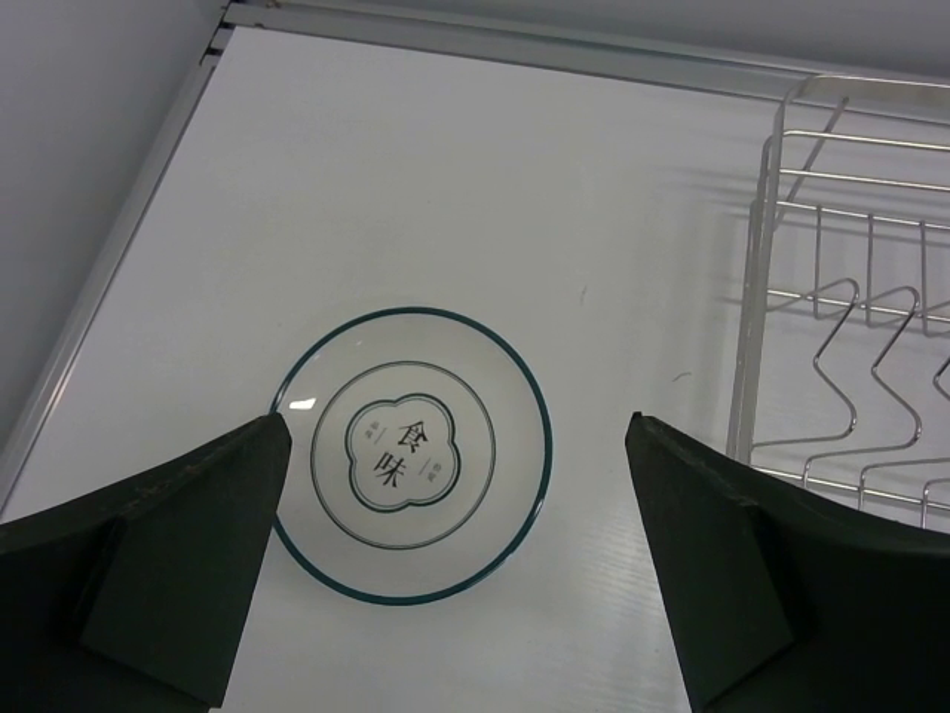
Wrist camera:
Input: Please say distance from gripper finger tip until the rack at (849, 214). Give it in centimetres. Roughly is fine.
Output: 37
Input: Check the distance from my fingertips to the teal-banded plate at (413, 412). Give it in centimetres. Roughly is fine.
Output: 23
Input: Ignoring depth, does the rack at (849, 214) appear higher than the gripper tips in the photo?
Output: yes
